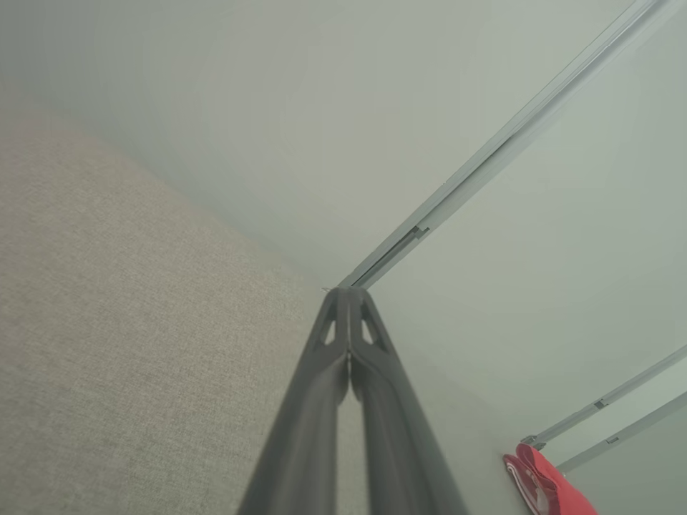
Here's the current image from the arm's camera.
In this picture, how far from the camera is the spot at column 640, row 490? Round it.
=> 91 cm
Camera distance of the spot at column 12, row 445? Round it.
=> 15 cm
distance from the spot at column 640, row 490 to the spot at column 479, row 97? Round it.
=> 119 cm
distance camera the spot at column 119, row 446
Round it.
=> 18 cm
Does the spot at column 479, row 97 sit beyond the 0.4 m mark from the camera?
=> Yep
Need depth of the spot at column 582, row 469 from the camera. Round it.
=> 108 cm
